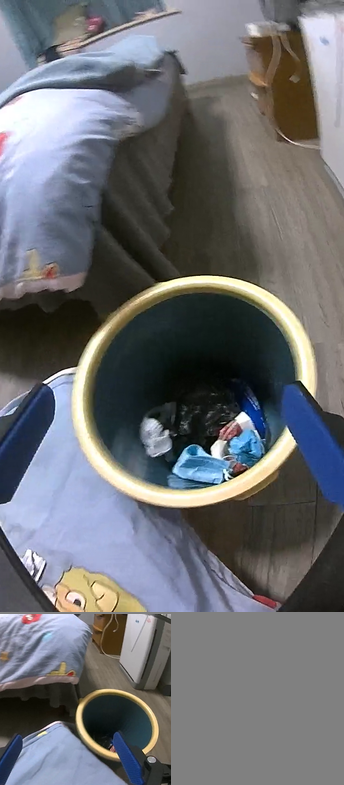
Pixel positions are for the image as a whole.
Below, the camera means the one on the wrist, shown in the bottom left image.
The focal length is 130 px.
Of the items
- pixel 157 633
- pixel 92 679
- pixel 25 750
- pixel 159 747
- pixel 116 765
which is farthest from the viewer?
pixel 92 679

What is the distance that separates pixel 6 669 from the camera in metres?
0.383

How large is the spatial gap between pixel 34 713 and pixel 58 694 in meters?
0.241

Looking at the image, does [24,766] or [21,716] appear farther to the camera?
[21,716]

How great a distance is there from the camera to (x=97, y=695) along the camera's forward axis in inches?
17.15

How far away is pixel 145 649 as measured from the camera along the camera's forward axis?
29.78 inches

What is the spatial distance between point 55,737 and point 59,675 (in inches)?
6.68

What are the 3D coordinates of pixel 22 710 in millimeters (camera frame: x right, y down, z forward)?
(-358, 63, 669)

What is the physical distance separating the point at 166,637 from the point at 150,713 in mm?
646

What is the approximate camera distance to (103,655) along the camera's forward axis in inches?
55.45

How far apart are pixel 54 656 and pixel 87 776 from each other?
0.325m

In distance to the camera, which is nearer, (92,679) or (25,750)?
(25,750)

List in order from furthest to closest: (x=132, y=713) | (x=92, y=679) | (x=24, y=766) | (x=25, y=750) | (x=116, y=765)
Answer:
(x=92, y=679), (x=132, y=713), (x=116, y=765), (x=25, y=750), (x=24, y=766)

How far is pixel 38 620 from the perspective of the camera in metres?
0.360

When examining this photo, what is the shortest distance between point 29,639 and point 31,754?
0.350 m

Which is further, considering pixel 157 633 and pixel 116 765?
pixel 157 633

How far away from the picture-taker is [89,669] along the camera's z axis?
1099 millimetres

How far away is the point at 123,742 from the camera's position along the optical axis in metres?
0.099

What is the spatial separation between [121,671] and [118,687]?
272 millimetres

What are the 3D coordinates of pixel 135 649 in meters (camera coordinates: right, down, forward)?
(0.394, -0.383, 0.883)

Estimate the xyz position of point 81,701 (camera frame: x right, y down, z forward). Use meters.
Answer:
(-0.011, 0.005, 0.398)

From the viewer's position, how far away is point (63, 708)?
72.4 cm

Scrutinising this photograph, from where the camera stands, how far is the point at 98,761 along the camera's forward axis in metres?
0.287
